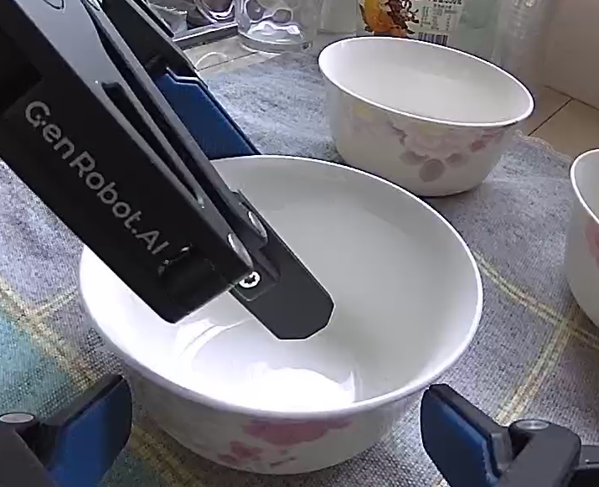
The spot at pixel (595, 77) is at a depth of 457 millimetres.
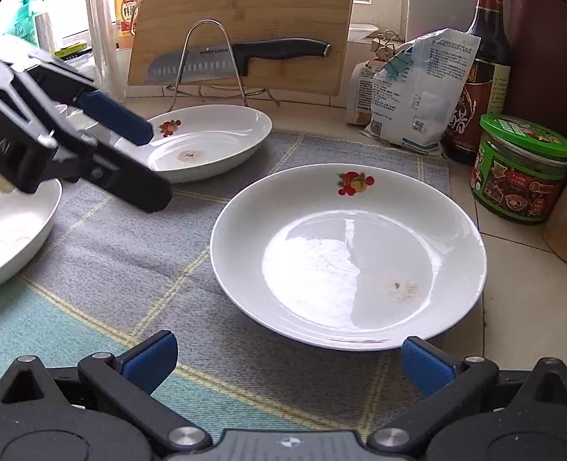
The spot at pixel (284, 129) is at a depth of 442 millimetres.
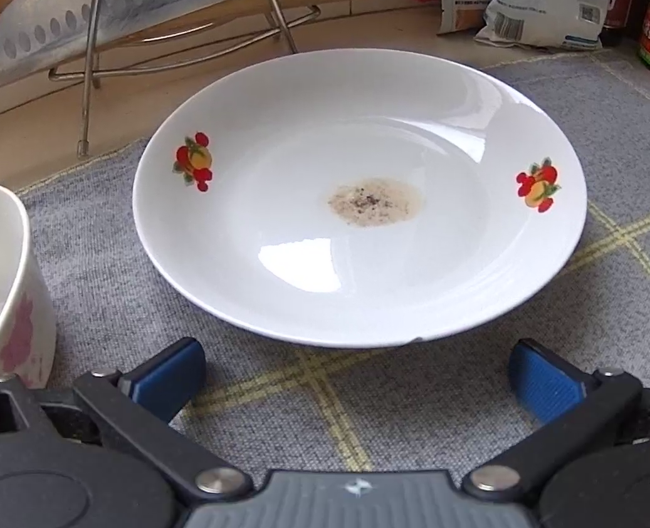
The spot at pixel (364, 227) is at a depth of 189 millimetres.
